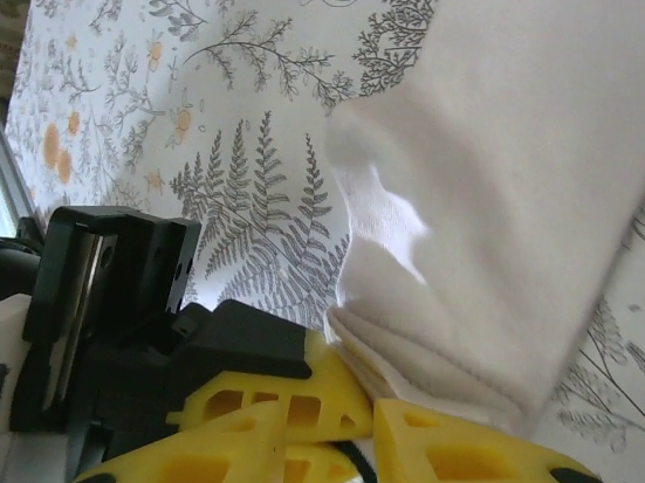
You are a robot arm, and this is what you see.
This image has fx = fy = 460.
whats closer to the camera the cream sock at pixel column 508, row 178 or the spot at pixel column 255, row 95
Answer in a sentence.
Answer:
That would be the cream sock at pixel column 508, row 178.
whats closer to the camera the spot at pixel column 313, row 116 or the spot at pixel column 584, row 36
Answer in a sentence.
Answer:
That would be the spot at pixel column 584, row 36.
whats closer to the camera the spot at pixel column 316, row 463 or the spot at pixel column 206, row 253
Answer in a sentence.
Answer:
That would be the spot at pixel column 316, row 463.
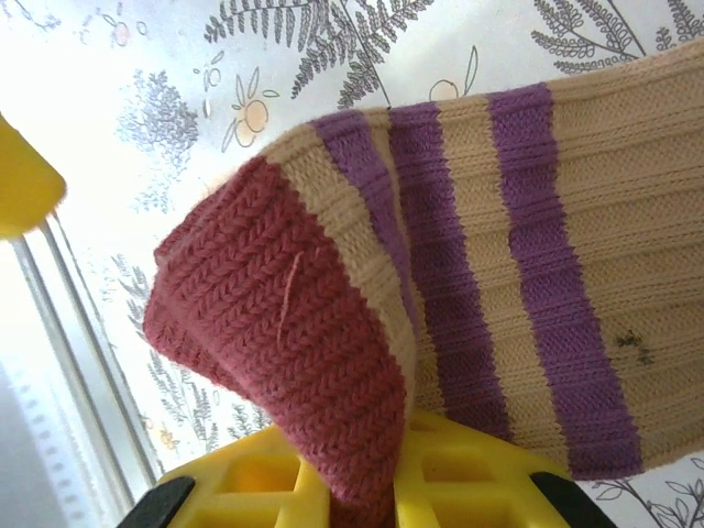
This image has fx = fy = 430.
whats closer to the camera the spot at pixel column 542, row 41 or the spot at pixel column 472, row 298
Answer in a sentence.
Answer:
That would be the spot at pixel column 472, row 298.
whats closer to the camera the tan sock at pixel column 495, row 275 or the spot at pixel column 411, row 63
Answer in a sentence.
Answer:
That would be the tan sock at pixel column 495, row 275.
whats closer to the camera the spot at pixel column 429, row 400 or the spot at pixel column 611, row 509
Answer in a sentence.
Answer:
That would be the spot at pixel column 429, row 400.
